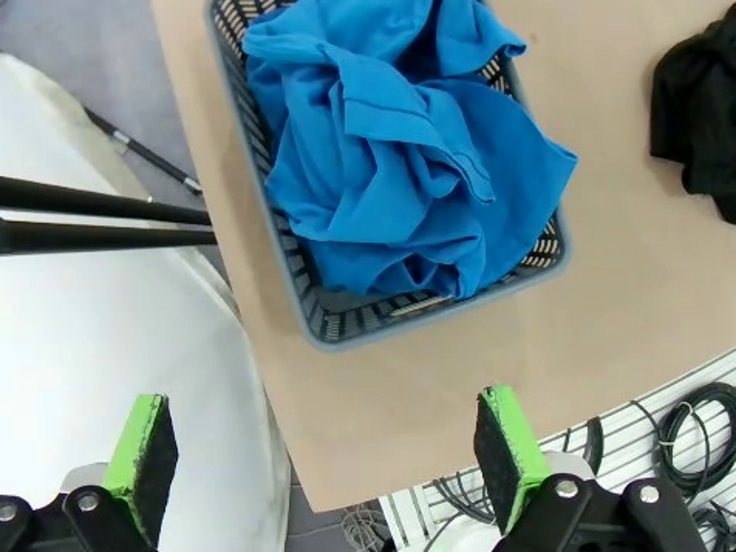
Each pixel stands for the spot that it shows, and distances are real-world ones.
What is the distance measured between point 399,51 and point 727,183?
1.248 feet

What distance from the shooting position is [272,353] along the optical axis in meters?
0.546

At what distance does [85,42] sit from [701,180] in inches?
60.50

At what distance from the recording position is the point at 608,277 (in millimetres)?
561

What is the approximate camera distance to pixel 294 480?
148.9 centimetres

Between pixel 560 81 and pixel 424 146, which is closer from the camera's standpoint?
pixel 424 146

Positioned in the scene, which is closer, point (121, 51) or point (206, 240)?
point (206, 240)

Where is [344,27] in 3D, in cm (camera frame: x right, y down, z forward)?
(-1.9, -19.7, 41.7)

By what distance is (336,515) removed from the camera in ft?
4.808

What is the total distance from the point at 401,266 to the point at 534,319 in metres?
0.190

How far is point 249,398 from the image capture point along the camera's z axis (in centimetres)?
126.1

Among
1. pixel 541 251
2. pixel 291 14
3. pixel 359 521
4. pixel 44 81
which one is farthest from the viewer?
pixel 44 81

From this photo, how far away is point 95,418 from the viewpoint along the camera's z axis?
642 millimetres

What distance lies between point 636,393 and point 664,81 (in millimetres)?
344

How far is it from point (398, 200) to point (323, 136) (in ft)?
0.218

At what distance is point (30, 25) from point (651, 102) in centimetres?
163.7

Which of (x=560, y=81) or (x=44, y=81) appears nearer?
(x=560, y=81)

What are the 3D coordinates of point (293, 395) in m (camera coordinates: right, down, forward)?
(-0.074, 0.119, 0.550)

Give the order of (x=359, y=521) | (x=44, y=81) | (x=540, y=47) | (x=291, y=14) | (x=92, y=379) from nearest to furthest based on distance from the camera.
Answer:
(x=291, y=14) < (x=540, y=47) < (x=92, y=379) < (x=359, y=521) < (x=44, y=81)

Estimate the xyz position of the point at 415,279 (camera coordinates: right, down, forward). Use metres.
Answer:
(0.038, 0.003, 0.451)

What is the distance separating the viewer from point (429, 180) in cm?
37.3

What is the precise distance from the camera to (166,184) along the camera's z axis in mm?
1417

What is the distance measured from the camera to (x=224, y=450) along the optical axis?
40.63 inches
